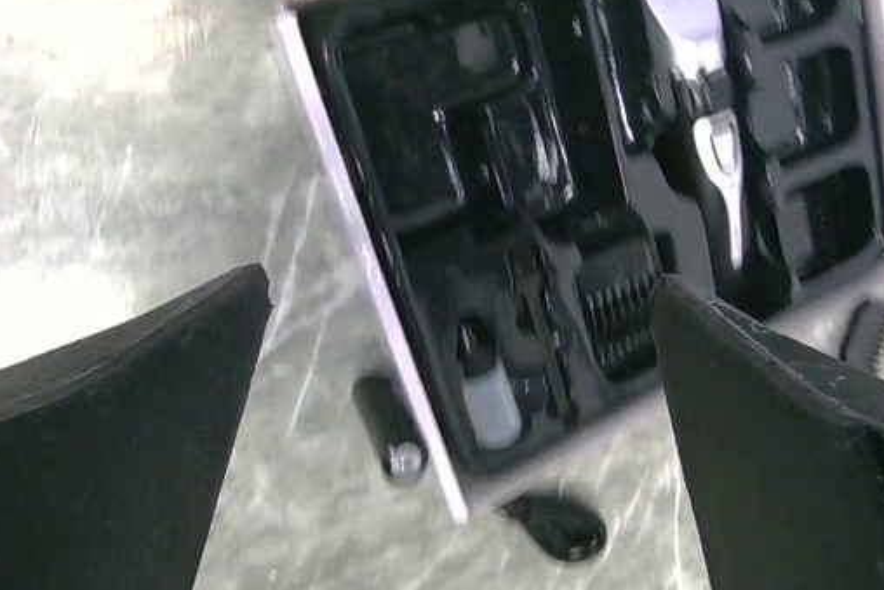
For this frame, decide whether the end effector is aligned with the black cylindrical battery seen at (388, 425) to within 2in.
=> No.
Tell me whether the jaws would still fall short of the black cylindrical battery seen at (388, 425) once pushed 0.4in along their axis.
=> Yes.
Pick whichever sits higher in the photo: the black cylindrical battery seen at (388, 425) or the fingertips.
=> The fingertips.
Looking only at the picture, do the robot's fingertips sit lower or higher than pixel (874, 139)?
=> Lower.
